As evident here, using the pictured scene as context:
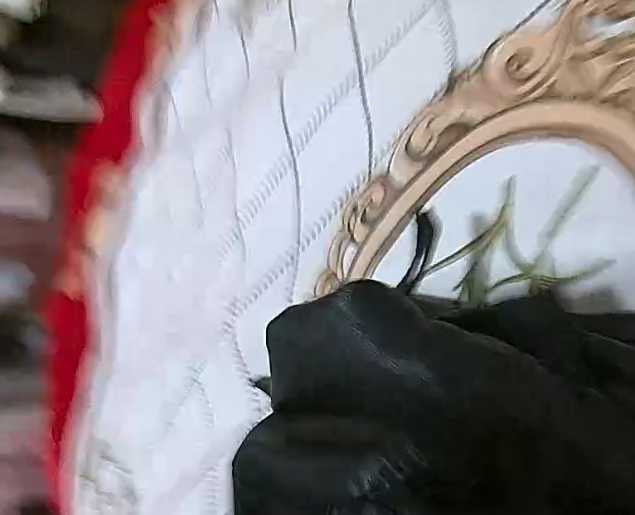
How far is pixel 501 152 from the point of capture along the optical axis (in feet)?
0.712

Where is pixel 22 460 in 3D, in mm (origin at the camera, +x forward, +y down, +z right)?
(1568, 664, -1143)

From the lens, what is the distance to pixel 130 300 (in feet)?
1.606

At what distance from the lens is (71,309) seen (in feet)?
2.120

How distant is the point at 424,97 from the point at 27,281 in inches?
63.49

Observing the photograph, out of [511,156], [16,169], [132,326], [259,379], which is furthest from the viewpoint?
[16,169]

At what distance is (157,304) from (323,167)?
0.734 feet

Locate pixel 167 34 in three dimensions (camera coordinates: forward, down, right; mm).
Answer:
(525, -258, -177)

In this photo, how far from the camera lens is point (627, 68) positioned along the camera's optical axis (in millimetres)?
178

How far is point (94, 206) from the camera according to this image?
1.990 ft

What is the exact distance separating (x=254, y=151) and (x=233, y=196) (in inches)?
1.40

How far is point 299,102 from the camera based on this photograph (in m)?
0.325

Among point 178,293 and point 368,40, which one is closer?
point 368,40

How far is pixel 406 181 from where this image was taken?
0.834ft

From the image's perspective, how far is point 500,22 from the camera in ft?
0.737

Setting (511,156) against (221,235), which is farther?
(221,235)

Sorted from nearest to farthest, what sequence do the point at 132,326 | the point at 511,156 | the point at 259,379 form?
the point at 511,156 → the point at 259,379 → the point at 132,326

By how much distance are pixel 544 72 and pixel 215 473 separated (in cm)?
33.6

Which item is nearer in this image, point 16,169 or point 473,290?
point 473,290

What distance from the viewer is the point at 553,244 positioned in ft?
0.637

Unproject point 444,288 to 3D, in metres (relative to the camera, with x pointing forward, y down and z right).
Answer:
(0.230, 0.014, 0.058)

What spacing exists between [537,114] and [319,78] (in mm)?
153

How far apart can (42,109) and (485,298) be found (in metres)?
1.411
